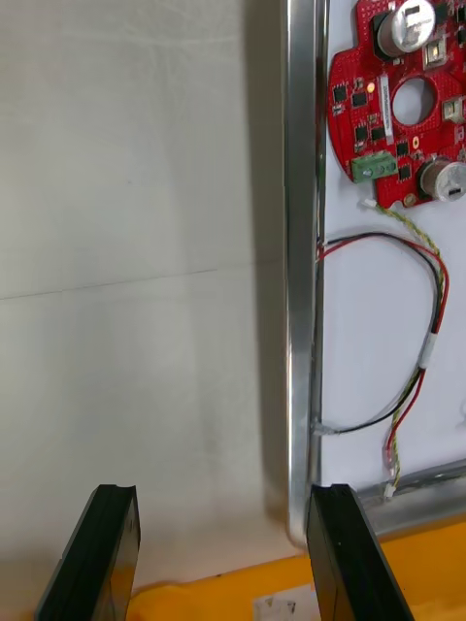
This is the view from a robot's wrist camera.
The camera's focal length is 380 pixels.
| range to the point at x=366, y=110 | 168 millimeters |
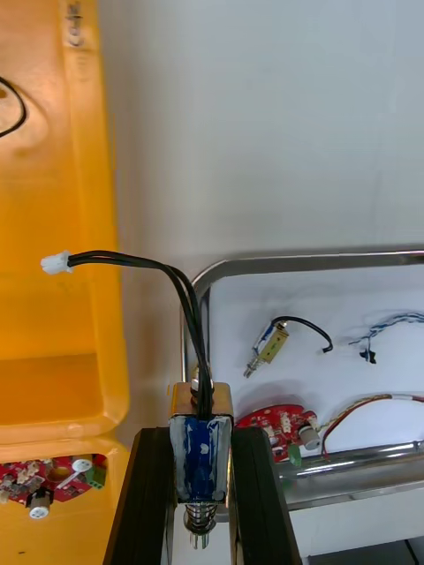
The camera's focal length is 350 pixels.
| range to the point at x=125, y=151 | 229 millimeters |
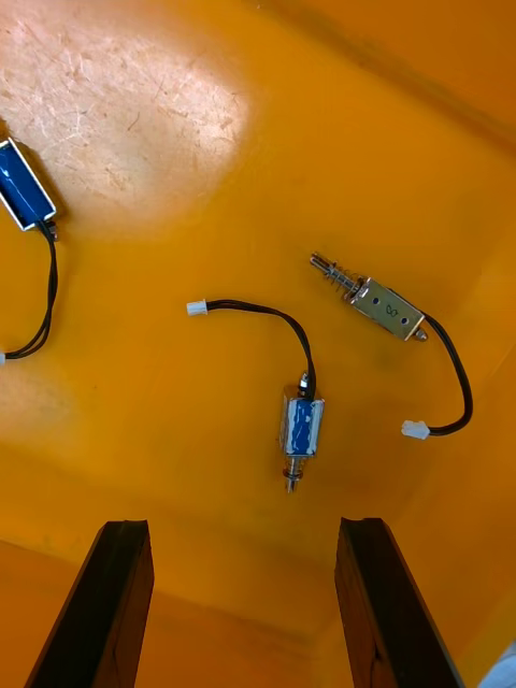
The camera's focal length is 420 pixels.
| range to the point at x=409, y=295 | 187 millimeters |
